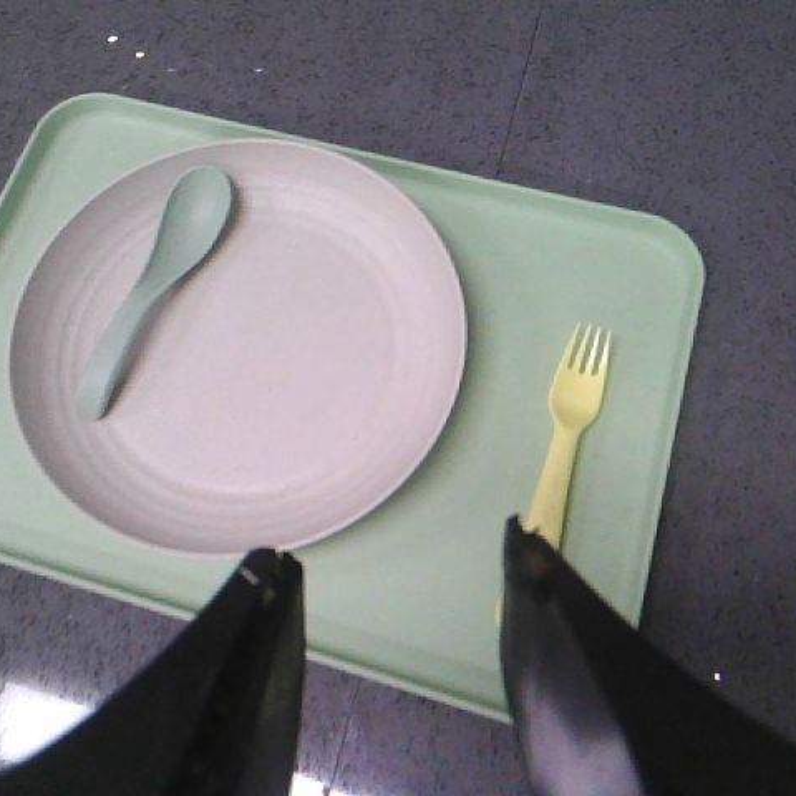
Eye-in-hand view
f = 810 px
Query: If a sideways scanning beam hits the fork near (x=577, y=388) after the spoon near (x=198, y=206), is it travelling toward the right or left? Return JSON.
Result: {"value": "right"}
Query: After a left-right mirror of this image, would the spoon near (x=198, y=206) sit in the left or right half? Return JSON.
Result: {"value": "right"}
